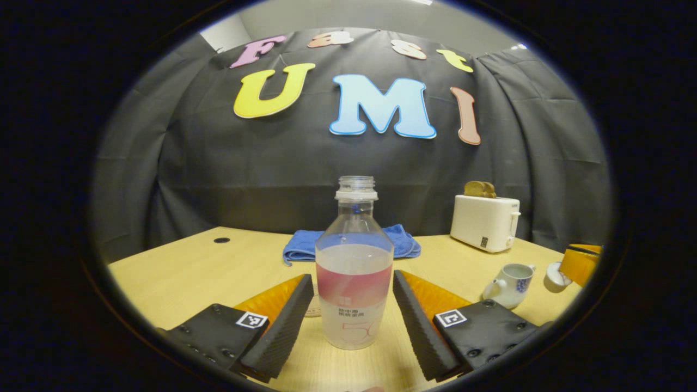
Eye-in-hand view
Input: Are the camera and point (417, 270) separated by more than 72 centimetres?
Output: no
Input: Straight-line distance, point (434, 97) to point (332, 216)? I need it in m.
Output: 0.67 metres
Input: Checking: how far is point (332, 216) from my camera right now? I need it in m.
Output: 0.57 metres
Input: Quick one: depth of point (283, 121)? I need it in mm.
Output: 516 millimetres
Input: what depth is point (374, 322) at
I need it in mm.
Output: 117 millimetres
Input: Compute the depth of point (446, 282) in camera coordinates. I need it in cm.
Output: 27 centimetres
